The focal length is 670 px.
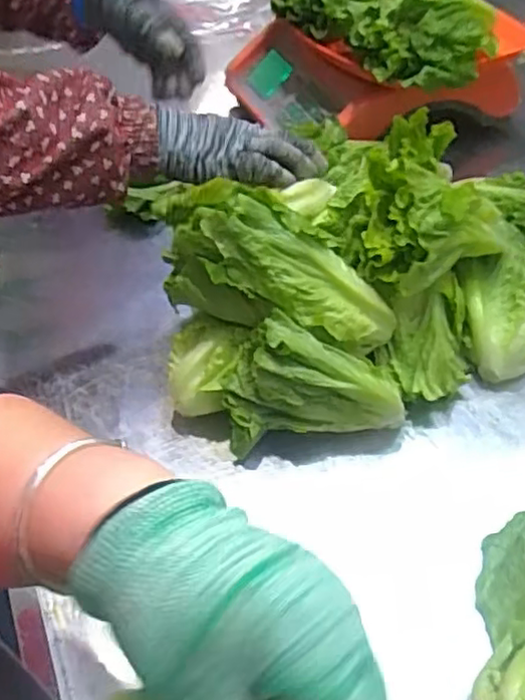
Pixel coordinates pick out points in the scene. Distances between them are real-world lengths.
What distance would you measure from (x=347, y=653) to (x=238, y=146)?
0.479 m

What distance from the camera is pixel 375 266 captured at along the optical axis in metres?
0.539

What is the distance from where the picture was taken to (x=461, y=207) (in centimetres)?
52.8

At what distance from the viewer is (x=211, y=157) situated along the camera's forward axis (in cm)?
57.6

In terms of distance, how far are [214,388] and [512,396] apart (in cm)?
26.4

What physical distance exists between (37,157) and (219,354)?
19.8 cm

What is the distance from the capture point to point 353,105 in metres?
0.735

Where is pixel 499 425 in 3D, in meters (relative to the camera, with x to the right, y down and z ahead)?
(0.203, 0.065, 0.564)

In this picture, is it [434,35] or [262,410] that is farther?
[434,35]

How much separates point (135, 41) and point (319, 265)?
0.406 meters

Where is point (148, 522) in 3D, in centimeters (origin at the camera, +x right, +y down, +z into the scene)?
(-3.7, 5.7, 22.1)

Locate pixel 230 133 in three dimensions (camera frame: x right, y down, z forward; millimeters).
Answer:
(-27, -185, 595)

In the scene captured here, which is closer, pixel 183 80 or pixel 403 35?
pixel 403 35

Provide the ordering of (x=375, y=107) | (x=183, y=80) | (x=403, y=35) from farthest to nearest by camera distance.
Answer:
(x=183, y=80) → (x=375, y=107) → (x=403, y=35)

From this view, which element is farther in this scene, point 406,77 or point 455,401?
point 406,77

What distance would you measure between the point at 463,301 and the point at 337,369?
0.147m

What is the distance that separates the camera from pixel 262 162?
57.5 cm

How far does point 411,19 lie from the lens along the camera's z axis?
0.672m

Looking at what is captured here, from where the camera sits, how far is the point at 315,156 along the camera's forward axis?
2.001 feet

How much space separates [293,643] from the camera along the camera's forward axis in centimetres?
18.5

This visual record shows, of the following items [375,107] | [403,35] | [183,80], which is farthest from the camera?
[183,80]

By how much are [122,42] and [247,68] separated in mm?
175

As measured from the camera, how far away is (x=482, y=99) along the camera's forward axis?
818 mm
